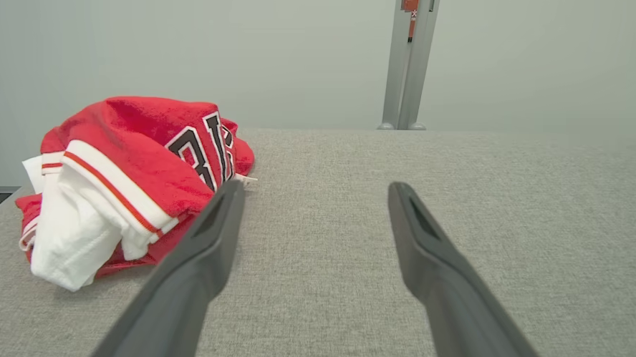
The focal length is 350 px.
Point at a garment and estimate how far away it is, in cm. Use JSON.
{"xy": [126, 186], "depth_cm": 20.6}
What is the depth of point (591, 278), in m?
0.23
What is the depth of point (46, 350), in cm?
19.4
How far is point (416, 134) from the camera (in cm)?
42.7
